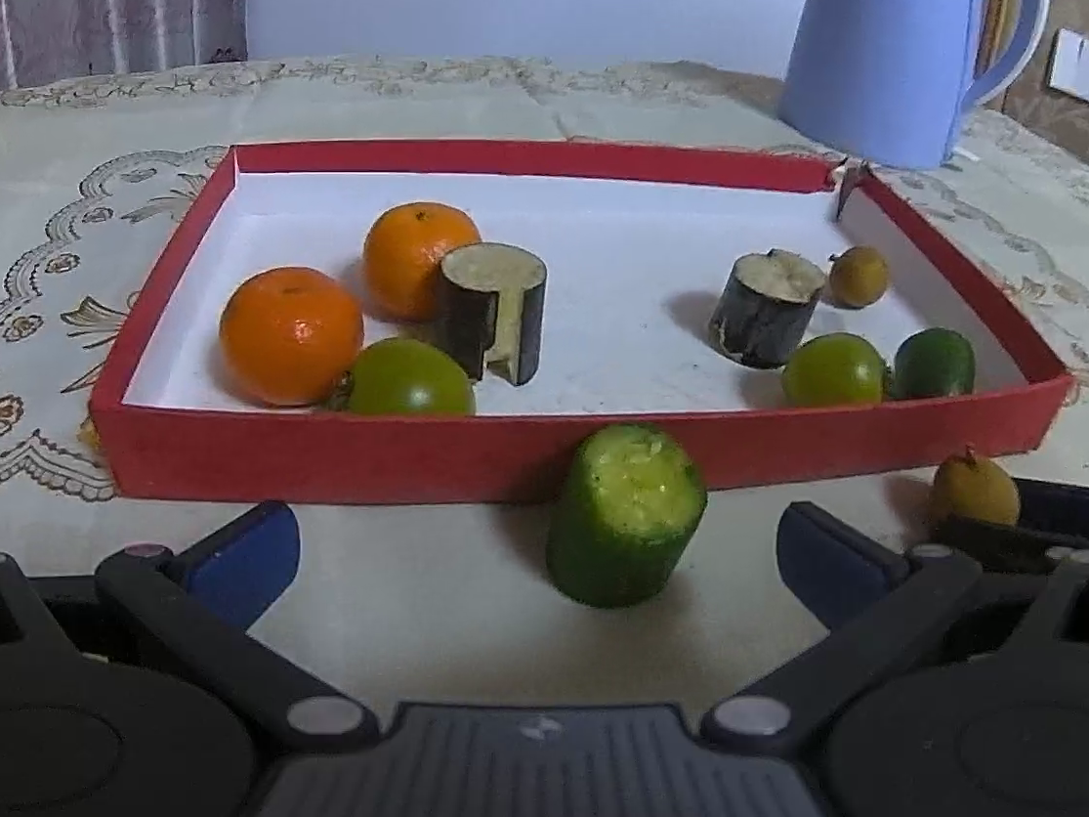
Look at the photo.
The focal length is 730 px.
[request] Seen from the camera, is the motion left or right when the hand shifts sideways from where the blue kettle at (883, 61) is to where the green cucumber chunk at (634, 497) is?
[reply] left
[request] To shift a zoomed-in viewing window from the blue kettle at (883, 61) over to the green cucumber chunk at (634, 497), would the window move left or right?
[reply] left
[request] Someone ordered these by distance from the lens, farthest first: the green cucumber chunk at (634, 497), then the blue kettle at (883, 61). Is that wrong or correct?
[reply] wrong
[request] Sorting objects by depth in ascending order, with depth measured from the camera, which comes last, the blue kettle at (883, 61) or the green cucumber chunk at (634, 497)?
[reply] the blue kettle
